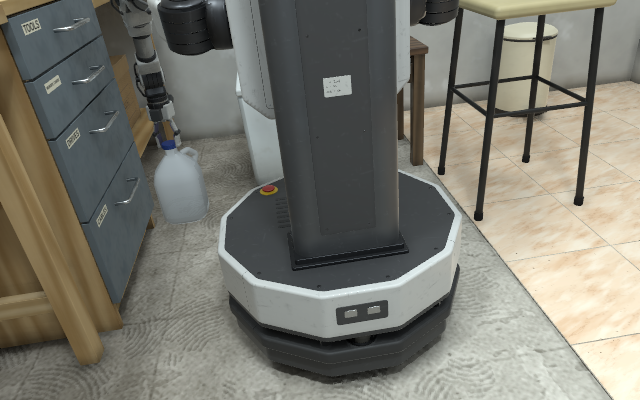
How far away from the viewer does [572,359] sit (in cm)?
100.7

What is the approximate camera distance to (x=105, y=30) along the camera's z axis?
6.695ft

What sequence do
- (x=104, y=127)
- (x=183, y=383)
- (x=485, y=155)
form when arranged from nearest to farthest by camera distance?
(x=183, y=383)
(x=104, y=127)
(x=485, y=155)

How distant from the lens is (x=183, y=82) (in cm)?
218.8

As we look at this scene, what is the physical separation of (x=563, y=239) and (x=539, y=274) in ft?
0.626

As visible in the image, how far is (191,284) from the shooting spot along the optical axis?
134.6 cm

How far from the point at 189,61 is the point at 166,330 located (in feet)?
4.466

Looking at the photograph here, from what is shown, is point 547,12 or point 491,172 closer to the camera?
point 547,12

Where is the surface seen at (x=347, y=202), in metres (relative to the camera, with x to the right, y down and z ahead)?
(0.052, 0.005, 0.893)

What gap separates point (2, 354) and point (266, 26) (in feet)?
3.458

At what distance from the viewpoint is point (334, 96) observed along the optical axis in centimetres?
79.2

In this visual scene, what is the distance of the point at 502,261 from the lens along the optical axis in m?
1.309

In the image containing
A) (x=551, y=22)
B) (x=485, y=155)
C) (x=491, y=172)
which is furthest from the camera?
(x=551, y=22)

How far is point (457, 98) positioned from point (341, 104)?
1.770 metres

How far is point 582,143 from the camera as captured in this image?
1.417 m

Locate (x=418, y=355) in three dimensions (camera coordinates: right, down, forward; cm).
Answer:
(21.8, 34.5, 105.3)

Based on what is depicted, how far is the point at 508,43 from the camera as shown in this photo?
6.781 feet

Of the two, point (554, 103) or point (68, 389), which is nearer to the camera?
point (68, 389)

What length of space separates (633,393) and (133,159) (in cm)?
138.1

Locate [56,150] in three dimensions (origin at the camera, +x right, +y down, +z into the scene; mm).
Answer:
(-539, -101, 972)

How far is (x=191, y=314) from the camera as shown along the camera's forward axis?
1238 millimetres

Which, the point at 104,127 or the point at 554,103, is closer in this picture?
the point at 104,127

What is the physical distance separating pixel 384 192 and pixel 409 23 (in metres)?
0.317
